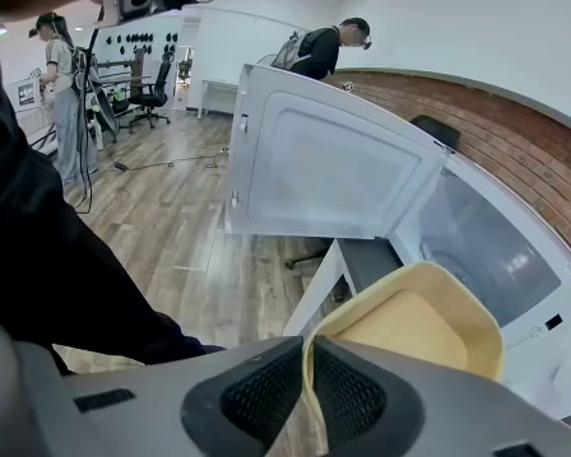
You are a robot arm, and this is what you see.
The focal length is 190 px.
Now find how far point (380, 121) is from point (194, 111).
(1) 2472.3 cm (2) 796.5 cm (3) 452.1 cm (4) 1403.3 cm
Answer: 3
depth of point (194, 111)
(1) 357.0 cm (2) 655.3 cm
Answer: 1
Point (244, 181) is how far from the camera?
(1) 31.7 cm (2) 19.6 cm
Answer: 1
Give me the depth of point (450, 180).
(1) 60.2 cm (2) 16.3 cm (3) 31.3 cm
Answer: 3
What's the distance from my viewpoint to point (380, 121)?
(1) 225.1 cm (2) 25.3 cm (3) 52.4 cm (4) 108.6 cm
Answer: 2
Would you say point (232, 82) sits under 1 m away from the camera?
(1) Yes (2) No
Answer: 2
